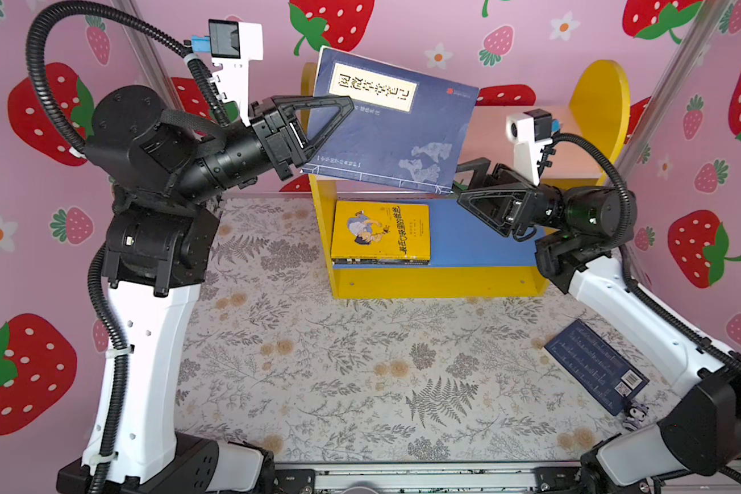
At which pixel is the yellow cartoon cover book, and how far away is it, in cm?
(365, 233), 90.8 cm
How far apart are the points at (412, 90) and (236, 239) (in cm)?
84.2
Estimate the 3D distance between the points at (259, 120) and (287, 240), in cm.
78.9
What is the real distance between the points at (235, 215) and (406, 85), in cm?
89.5
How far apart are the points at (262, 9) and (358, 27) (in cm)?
20.6
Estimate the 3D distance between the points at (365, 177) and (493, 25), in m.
0.639
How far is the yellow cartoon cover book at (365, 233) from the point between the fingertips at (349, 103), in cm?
48.7
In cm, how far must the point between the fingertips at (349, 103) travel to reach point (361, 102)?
1.3
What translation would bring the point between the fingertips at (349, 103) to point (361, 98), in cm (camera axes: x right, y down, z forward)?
1.4, -0.4, -0.4
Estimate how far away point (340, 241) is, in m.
0.897
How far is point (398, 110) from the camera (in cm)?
45.8
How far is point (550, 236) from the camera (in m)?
0.594
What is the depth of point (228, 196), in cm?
126.7
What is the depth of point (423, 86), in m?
0.453
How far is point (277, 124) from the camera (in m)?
0.384
